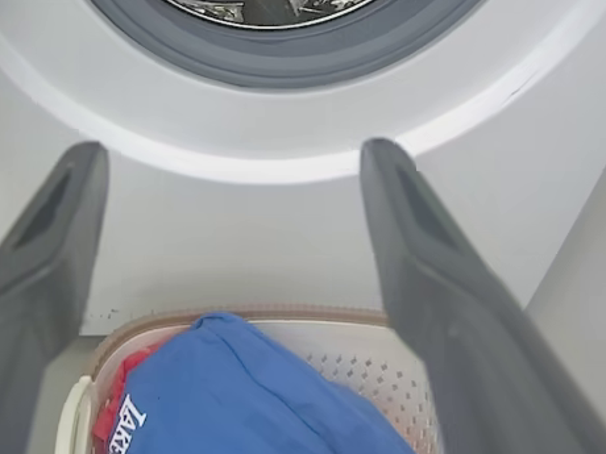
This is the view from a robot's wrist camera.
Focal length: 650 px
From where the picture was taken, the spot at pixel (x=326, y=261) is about 62.3 cm away.
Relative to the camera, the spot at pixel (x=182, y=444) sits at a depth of 48.5 cm.
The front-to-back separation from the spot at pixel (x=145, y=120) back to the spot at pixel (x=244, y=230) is 7.9 cm.
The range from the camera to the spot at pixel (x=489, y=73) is 52.2 cm.
